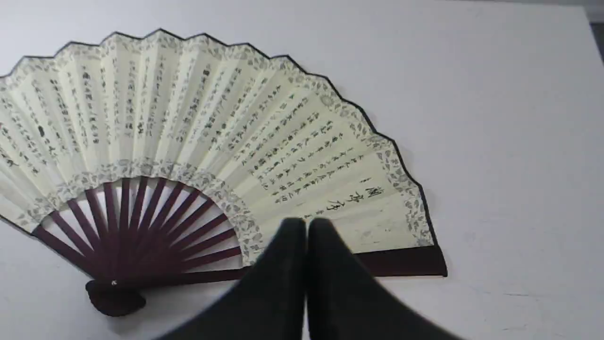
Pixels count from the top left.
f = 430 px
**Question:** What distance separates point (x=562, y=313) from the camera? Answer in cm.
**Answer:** 40.8

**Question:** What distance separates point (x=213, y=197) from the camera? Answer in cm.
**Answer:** 43.5

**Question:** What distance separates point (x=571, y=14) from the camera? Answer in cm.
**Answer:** 58.4

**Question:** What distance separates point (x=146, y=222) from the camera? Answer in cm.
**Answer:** 42.6

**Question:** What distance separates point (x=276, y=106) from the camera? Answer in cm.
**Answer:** 49.7

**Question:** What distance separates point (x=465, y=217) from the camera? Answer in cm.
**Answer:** 44.9

